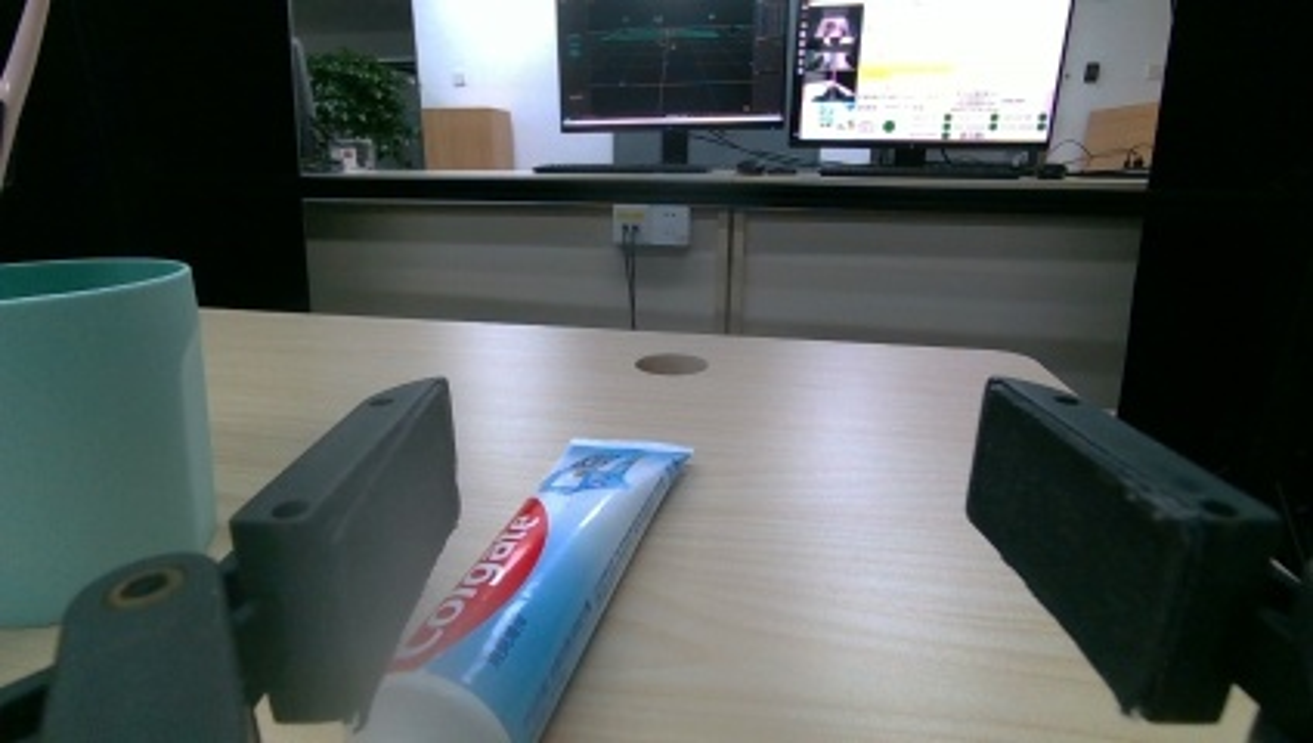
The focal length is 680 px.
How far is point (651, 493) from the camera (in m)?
0.253
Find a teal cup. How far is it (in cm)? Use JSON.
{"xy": [106, 459], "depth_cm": 19.8}
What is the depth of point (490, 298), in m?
1.627
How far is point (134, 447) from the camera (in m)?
0.204
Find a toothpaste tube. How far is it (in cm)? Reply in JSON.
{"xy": [484, 660], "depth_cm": 14.4}
